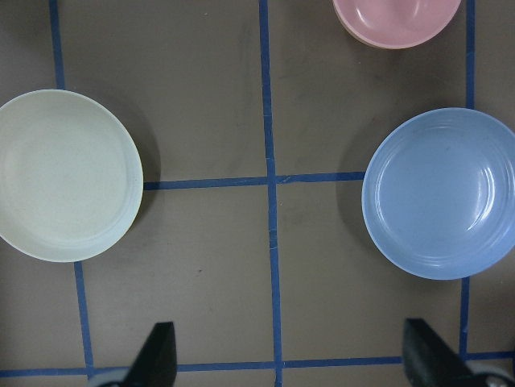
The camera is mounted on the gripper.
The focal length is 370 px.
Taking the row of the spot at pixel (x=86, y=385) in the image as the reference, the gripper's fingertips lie above it.
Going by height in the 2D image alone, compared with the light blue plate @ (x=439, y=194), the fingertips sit lower.
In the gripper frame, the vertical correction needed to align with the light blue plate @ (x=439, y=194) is 2.4 centimeters up.
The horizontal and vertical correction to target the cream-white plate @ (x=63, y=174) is 24.9 centimeters left and 4.8 centimeters up.
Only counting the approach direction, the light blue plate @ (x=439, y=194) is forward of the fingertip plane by 29.7 centimeters.
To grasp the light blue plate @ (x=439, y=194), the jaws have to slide right.
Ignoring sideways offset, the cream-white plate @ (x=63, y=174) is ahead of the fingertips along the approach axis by 29.8 centimeters.
